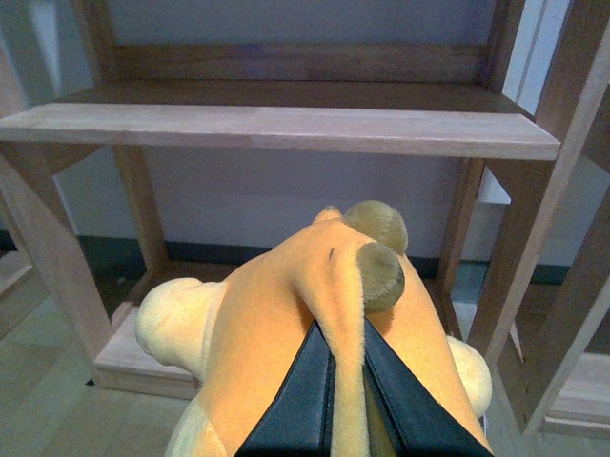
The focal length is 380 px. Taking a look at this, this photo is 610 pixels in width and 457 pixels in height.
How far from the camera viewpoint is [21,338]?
81.2cm

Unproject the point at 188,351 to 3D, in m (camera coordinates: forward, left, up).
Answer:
(0.175, 0.054, -0.055)

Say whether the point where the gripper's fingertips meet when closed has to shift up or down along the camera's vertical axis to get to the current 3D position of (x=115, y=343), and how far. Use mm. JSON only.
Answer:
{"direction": "down", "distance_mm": 185}

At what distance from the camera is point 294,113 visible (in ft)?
1.481

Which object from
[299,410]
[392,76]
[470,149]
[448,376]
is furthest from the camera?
[392,76]

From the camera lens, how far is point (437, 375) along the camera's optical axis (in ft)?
0.349

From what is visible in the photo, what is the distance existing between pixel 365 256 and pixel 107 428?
736mm

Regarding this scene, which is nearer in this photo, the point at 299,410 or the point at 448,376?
the point at 299,410

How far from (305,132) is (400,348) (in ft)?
1.050

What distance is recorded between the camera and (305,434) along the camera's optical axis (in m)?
0.060

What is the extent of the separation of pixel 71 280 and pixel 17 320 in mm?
398

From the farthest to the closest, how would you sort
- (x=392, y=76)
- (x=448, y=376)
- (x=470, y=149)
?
(x=392, y=76), (x=470, y=149), (x=448, y=376)

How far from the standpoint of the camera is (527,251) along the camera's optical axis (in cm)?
43.2

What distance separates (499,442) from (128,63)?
0.893 meters

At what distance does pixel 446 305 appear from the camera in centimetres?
76.3

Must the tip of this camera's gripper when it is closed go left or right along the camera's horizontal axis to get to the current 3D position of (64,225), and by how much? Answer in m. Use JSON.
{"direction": "left", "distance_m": 0.366}

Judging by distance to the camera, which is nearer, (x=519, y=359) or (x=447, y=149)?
(x=447, y=149)

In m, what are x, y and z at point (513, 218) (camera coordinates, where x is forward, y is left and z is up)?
(0.459, -0.254, 0.017)

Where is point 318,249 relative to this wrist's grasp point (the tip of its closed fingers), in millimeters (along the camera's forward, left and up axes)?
(13, 4, 17)

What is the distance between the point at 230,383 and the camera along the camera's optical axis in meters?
0.116

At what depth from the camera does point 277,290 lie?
122mm

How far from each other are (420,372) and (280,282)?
0.162 feet

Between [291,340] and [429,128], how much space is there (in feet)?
1.158

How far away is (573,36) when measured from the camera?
35.5 cm

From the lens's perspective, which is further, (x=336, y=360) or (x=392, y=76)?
(x=392, y=76)

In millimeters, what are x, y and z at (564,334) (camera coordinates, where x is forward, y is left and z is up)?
(543, -377, -148)

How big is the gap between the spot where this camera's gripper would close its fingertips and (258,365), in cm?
2.9
